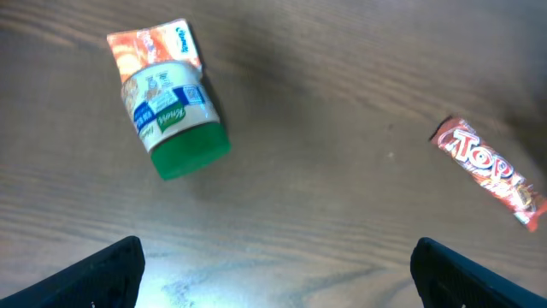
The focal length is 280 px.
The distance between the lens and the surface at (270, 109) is 305 mm.
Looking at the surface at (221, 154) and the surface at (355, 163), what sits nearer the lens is the surface at (221, 154).
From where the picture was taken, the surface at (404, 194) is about 327 mm away.
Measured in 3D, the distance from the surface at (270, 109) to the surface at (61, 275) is 254 mm.
